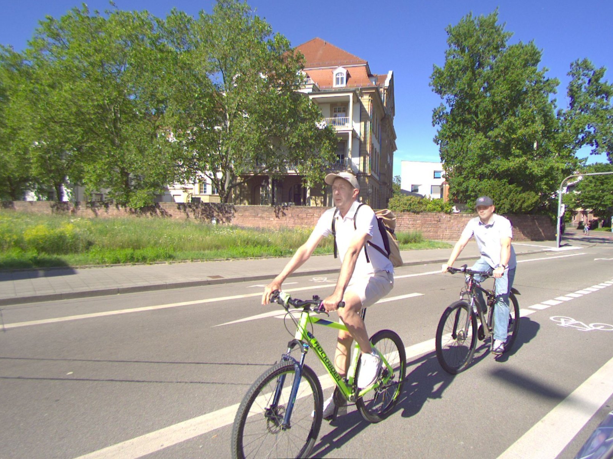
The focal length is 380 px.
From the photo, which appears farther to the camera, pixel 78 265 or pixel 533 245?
pixel 533 245

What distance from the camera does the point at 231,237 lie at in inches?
596

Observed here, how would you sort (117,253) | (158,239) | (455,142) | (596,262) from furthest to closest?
1. (455,142)
2. (596,262)
3. (158,239)
4. (117,253)

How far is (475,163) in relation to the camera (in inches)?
1328

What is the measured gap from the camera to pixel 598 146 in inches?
1213

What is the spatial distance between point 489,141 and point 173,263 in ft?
98.5

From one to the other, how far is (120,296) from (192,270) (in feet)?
9.19

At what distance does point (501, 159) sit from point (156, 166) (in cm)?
2798

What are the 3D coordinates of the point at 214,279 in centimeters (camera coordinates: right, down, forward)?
(-227, 119, 948)

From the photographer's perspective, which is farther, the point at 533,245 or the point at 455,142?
the point at 455,142

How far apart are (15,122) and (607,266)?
4024 centimetres

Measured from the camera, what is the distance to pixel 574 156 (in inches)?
1270

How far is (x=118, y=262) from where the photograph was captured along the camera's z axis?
10.9 m

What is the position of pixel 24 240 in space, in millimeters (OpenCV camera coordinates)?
(-7892, 283, 10879)

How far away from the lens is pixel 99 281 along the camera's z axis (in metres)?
8.55

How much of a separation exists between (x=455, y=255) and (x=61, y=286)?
301 inches

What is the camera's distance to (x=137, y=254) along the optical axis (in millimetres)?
11314

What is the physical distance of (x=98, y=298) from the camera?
7595mm

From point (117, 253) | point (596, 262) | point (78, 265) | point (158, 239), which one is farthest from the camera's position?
point (596, 262)

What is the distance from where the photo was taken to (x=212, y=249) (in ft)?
47.0

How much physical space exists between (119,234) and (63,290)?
522cm

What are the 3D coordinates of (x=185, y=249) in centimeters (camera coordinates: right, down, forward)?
(-430, 67, 1364)
